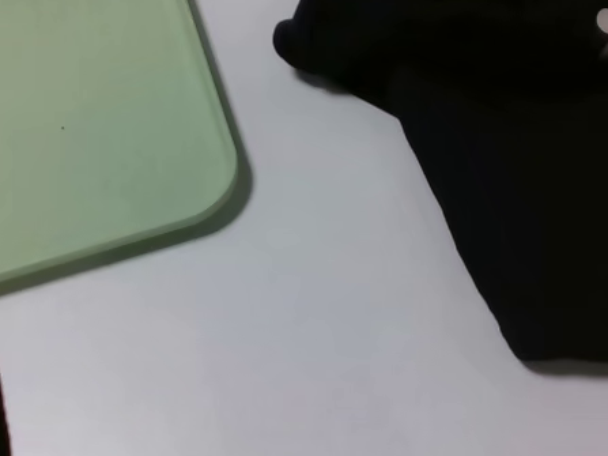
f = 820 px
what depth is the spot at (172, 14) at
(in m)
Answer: 0.481
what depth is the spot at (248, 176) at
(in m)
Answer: 0.428
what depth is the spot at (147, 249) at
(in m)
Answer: 0.409
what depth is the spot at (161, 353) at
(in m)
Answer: 0.383
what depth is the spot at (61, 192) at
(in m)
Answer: 0.424
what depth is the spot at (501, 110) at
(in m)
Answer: 0.428
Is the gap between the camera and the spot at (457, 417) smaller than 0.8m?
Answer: yep
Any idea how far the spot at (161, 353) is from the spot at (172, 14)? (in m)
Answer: 0.208
